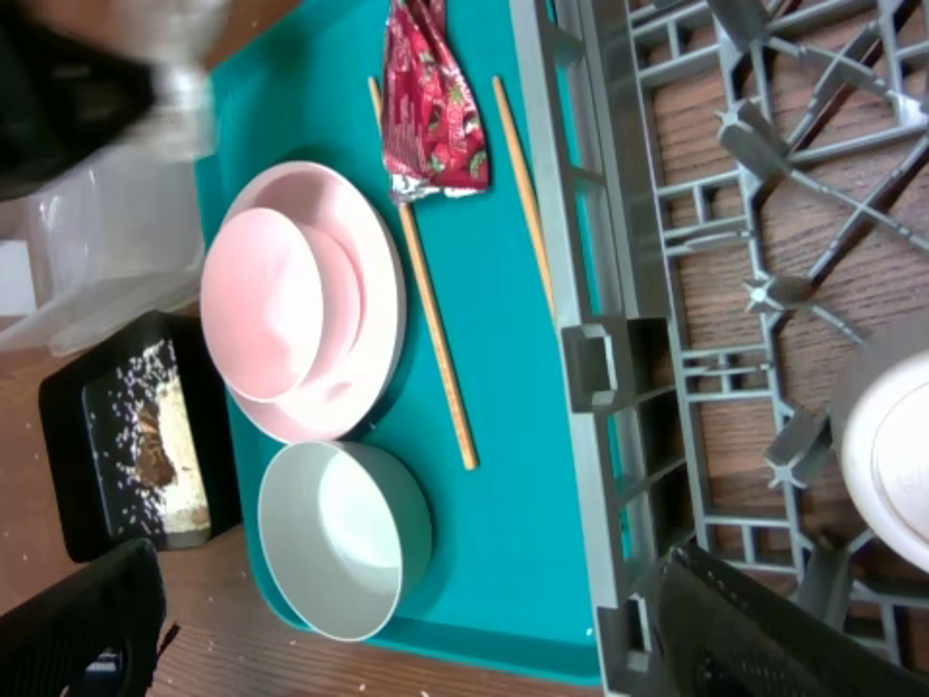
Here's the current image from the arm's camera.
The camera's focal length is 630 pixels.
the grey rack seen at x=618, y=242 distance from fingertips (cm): 18.3
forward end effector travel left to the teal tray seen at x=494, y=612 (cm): 19.0
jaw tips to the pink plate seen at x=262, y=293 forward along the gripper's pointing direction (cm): 34.0
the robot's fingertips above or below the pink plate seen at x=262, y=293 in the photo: below
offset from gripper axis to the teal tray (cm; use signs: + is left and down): -4.8, 21.5
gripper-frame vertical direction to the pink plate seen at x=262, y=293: down
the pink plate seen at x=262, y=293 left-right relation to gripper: left
